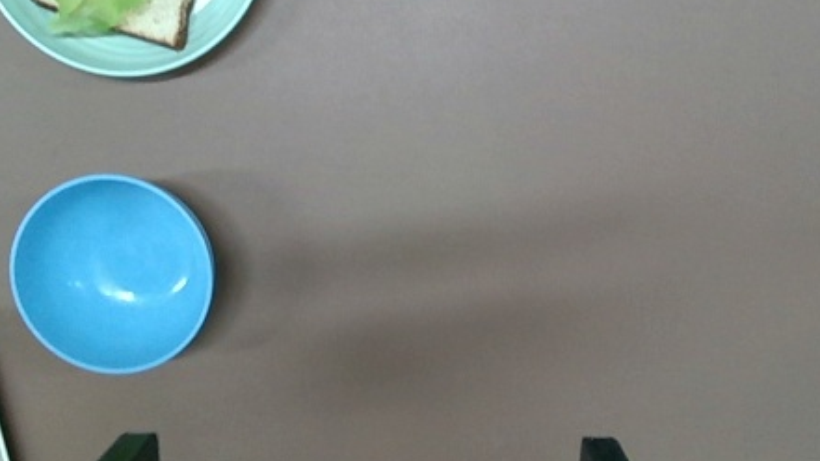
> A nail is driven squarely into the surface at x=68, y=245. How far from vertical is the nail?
About 41°
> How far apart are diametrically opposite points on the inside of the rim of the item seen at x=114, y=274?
About 12.4 cm
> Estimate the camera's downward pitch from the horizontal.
About 79°
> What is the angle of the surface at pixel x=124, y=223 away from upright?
About 67°
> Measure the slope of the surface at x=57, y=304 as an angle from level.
About 58°
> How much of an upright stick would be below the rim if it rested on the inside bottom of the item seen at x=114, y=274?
About 4.1 cm
